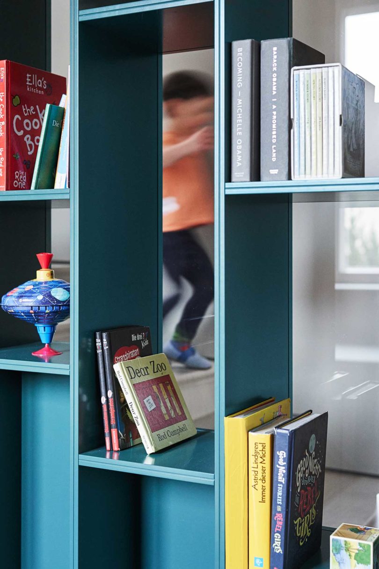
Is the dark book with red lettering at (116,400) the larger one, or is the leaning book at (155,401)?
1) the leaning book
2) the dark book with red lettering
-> 2
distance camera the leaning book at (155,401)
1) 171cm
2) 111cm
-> 1
